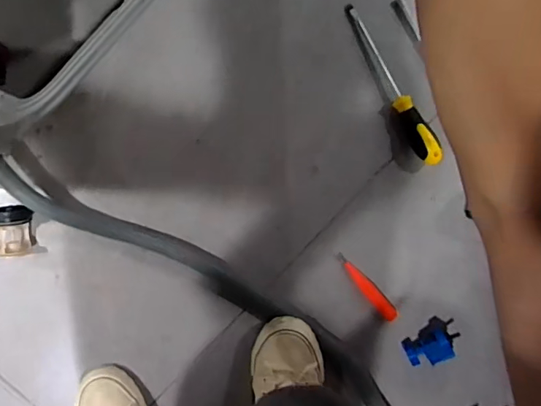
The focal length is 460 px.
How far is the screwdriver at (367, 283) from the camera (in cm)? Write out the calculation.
Edge pixels: (337, 254), (394, 319)
Physical span across the line of sight: about 12.6 cm
Span in the image = sqrt((394 - 337)^2 + (319 - 254)^2) = 86 px
Distance from the camera = focal length * physical span / span in the image = 460 * 12.6 / 86 = 67.4 cm
